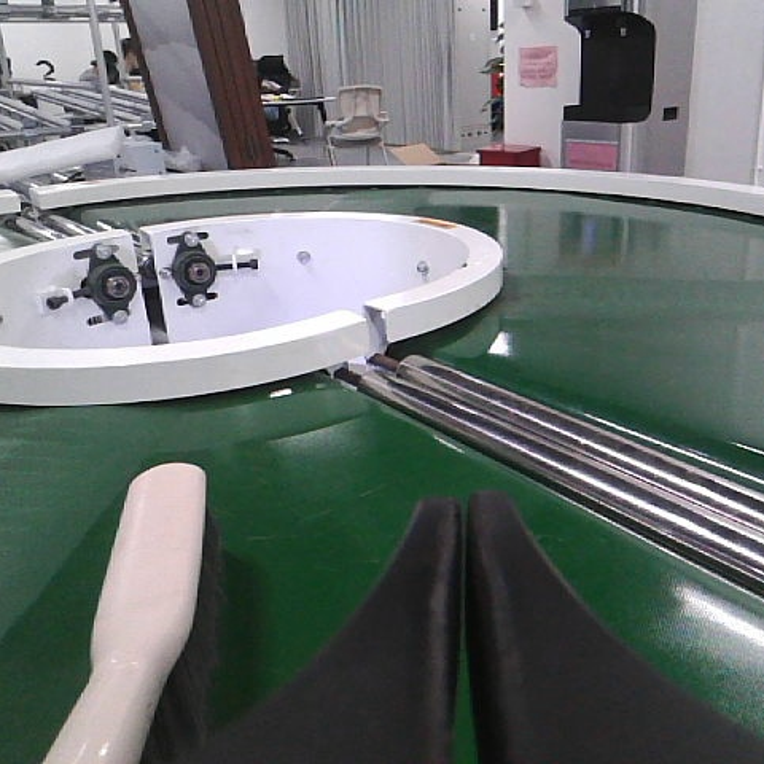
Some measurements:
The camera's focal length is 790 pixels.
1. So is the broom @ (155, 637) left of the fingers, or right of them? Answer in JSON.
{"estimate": "left"}
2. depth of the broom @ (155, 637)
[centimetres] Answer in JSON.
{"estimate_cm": 28.6}
